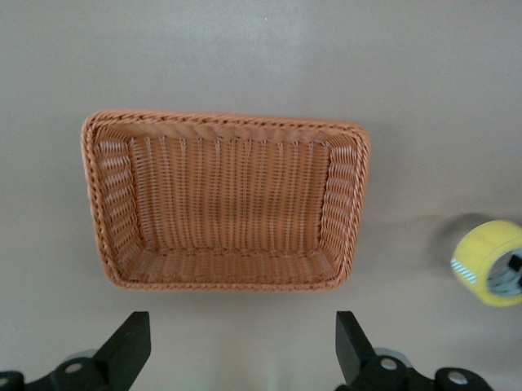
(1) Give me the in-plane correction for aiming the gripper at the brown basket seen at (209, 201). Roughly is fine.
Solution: left 69mm, then up 33mm
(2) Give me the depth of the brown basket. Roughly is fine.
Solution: 458mm
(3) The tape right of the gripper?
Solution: yep
